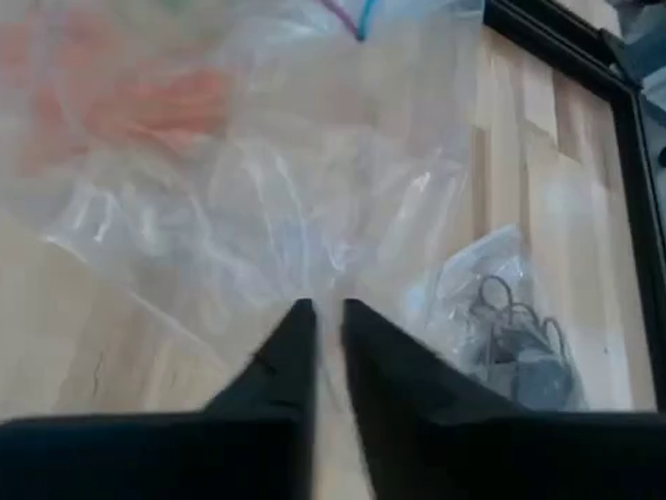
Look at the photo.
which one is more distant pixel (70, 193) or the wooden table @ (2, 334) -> Pixel (70, 193)
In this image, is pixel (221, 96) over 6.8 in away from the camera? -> Yes
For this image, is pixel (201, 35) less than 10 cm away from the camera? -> No
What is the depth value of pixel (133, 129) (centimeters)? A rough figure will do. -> 25 cm
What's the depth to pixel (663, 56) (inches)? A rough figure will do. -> 42 in
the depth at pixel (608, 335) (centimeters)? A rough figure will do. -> 40 cm
